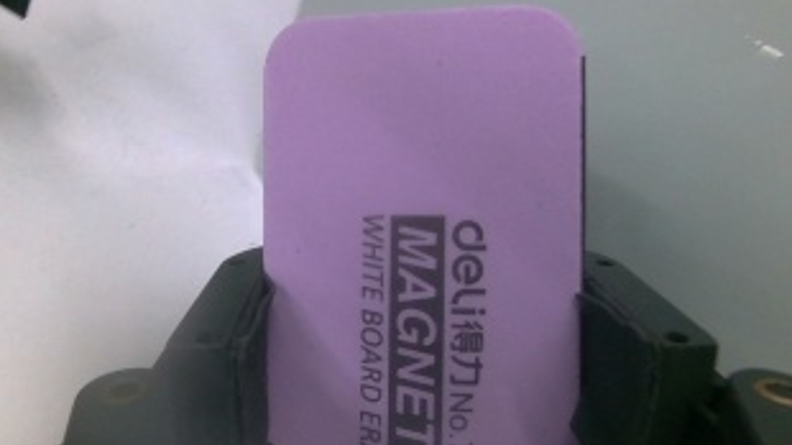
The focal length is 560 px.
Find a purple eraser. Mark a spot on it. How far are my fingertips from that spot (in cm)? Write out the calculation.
Where the fingertips would meet: at (408, 285), depth ≈ 11.2 cm
Purple eraser: at (422, 103), depth ≈ 7.8 cm
Ahead = object depth − fingertip depth = 7.8 − 11.2 = -3.4 cm
Right of the fingertips ≈ -0.1 cm
Down from the fingertips ≈ -2.8 cm
Total distance = √(ahead² + right² + down²) = √((-3.4)² + (-0.1)² + (-2.8)²) = 4.4 cm
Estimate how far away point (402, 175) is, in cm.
7.9
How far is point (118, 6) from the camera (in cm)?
35.1
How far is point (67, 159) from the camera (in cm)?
26.7
